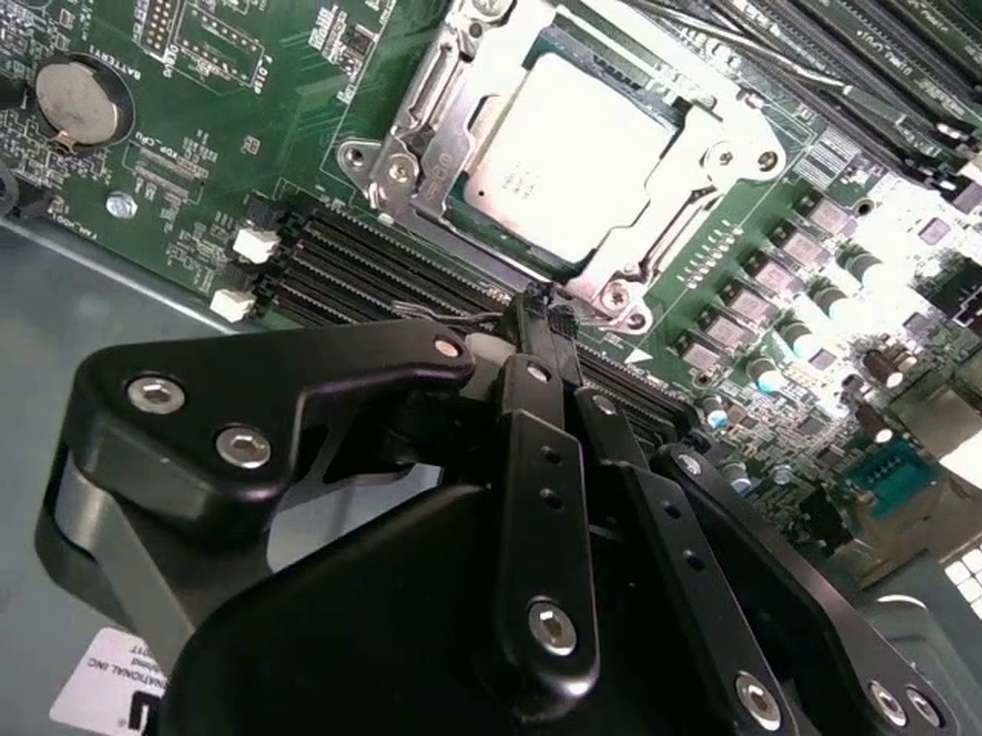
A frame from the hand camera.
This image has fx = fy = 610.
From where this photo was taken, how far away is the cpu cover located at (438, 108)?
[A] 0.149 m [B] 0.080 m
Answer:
[A] 0.149 m
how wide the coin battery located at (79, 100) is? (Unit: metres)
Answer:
0.024 m.
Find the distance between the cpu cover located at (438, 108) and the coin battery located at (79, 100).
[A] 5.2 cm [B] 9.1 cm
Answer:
[B] 9.1 cm
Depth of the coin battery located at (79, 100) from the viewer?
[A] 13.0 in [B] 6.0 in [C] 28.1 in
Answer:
[B] 6.0 in
